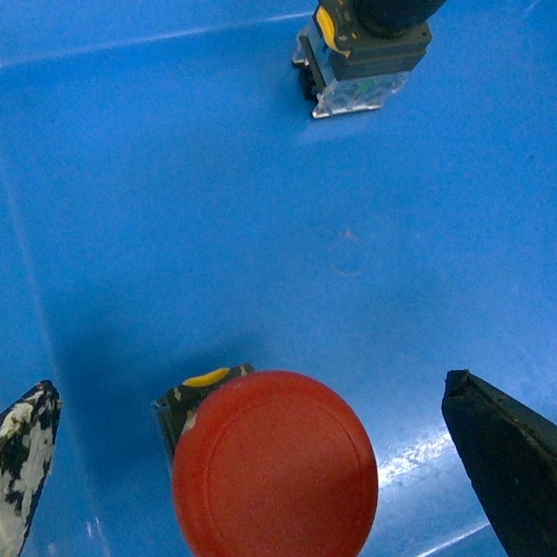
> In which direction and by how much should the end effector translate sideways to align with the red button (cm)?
right by 0.2
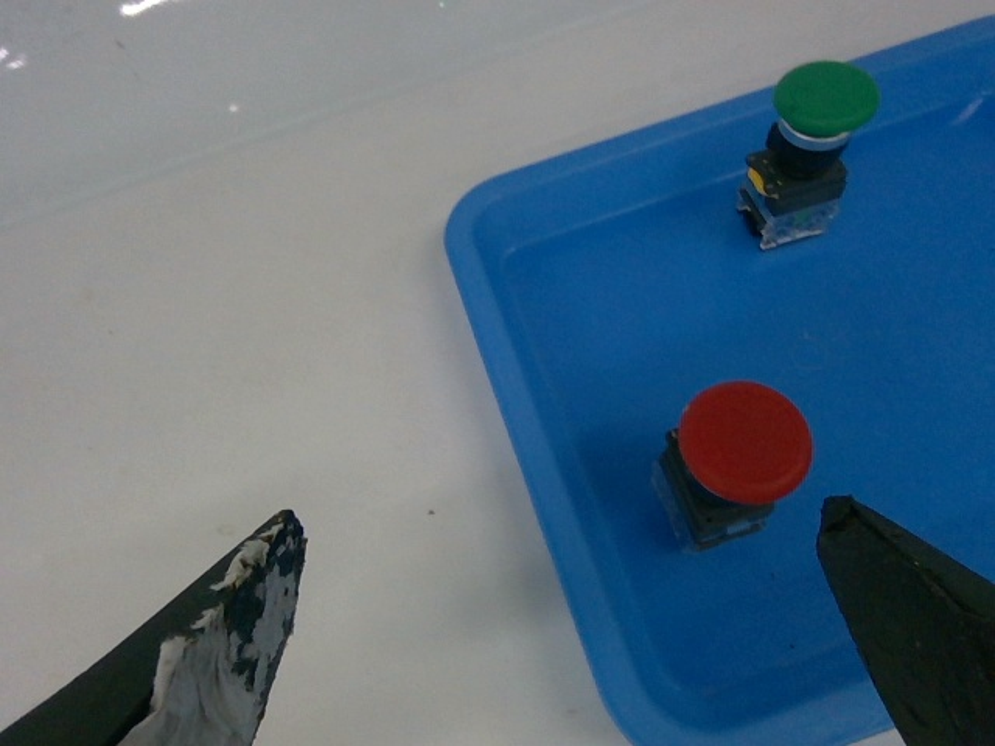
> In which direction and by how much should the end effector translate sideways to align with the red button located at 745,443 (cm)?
right by 6.1
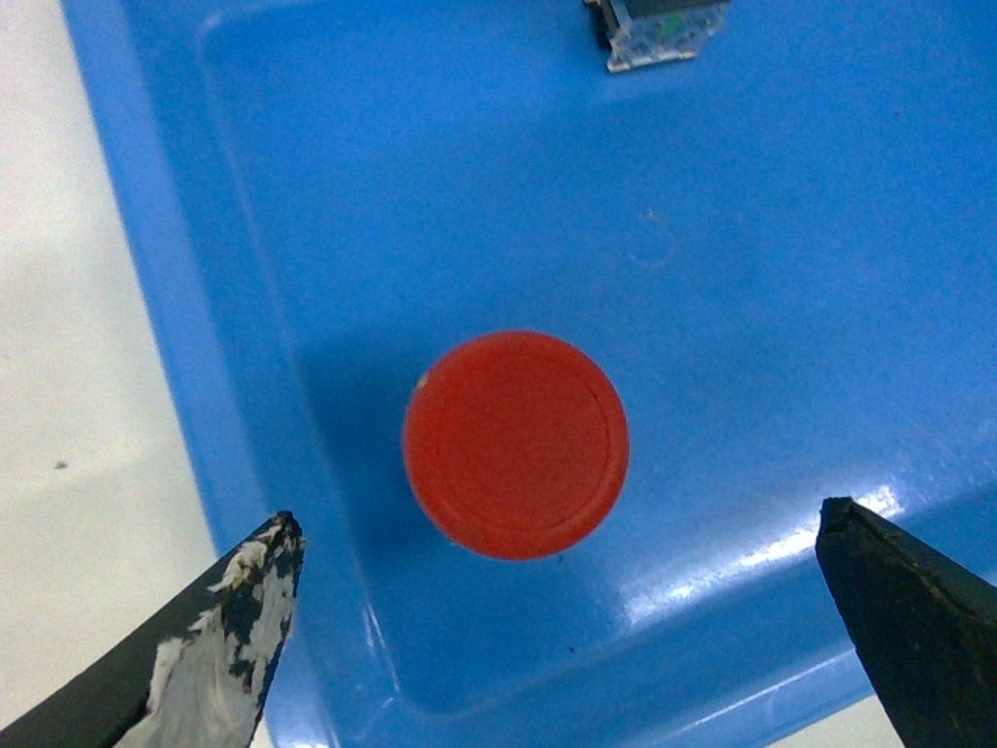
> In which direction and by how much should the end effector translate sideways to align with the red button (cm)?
left by 0.8
